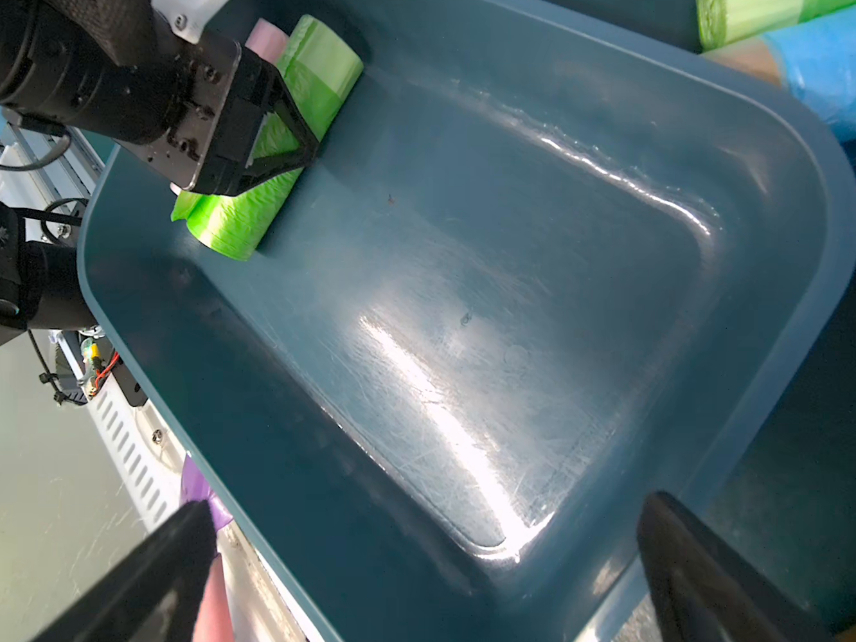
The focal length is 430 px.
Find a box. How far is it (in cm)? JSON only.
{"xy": [833, 199], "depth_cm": 12.8}
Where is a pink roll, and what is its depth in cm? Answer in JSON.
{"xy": [266, 35], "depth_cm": 28.7}
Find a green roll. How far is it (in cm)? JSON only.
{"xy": [232, 219], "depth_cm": 26.7}
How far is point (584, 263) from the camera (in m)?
0.22
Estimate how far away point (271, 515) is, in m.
0.21
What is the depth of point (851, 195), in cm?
12.7
